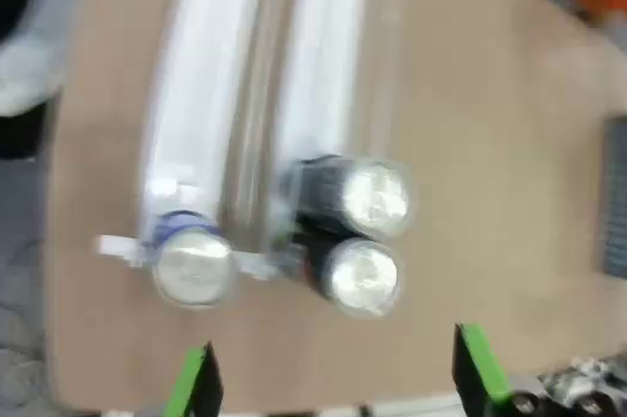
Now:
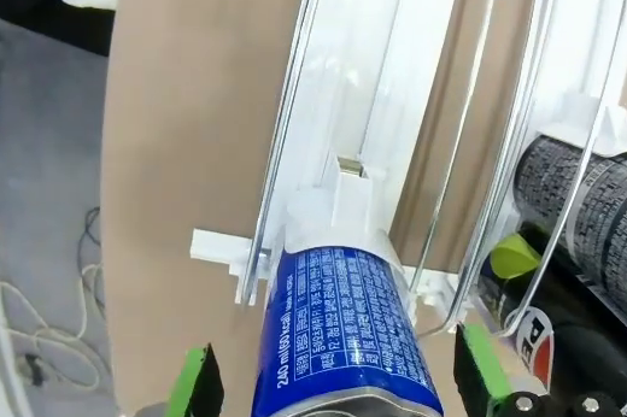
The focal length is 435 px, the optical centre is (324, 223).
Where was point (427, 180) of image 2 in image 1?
[233, 197]
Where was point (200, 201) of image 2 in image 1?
[107, 219]
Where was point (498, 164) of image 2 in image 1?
[273, 184]
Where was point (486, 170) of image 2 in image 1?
[267, 189]
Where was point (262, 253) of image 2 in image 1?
[143, 246]
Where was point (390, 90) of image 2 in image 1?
[207, 149]
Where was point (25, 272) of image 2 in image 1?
out of view
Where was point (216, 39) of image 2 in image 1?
[115, 126]
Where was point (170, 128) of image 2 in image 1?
[90, 176]
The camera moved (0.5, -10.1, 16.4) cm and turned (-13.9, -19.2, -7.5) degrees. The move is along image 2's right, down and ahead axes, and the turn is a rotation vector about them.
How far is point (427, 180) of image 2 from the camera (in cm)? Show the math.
Same point in image 1: (233, 197)
Lens distortion: small
Corrected for the turn = (233, 197) rotated by (13.9, 19.2, 7.5) degrees = (391, 85)
Shift in y = 85 - 180 = -95 px
Pixels from centre = 85 - 223 = -138 px
Depth = (focal length × move down - pixels from centre × move ahead) / shift = (435 × (-10.1) - (-138) × 16.4) / (-95) = (-4393.5 - (-2263.2)) / (-95) = -2130.3 / (-95) = 22.4 cm
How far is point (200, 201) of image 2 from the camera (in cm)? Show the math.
Same point in image 1: (107, 219)
Lens distortion: too large to triangulate
Estimated depth ≈ 22.1 cm
